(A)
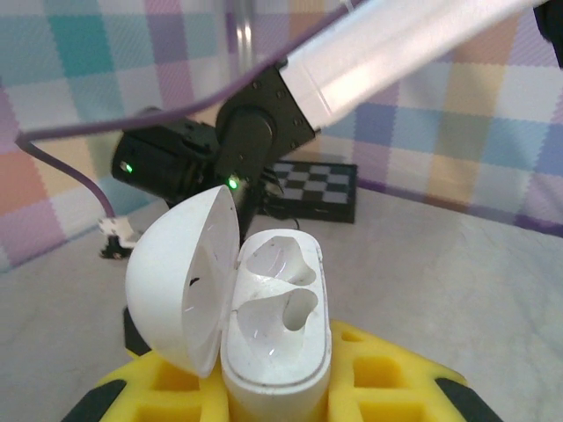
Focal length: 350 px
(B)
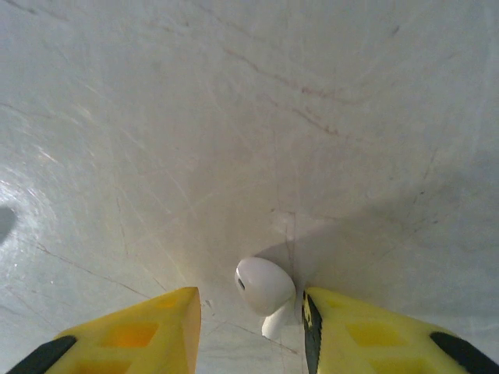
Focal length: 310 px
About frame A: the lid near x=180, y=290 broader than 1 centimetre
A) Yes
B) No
A
